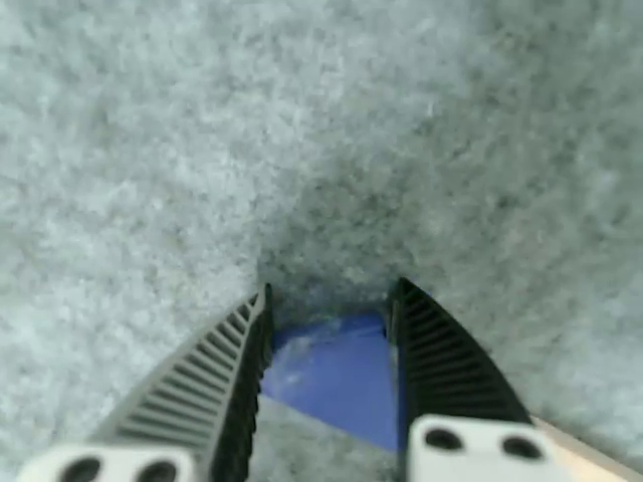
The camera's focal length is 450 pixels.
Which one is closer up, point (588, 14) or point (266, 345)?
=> Pretty sure it's point (588, 14).
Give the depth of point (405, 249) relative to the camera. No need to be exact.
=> Approximately 0.11 m.
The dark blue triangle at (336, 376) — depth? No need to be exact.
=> About 0.12 m from the camera.
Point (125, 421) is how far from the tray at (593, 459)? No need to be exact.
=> The distance is about 0.13 m.
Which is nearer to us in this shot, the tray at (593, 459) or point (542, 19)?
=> Pretty sure it's point (542, 19).
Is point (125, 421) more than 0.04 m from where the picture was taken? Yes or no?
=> yes
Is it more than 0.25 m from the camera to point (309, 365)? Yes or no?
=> no
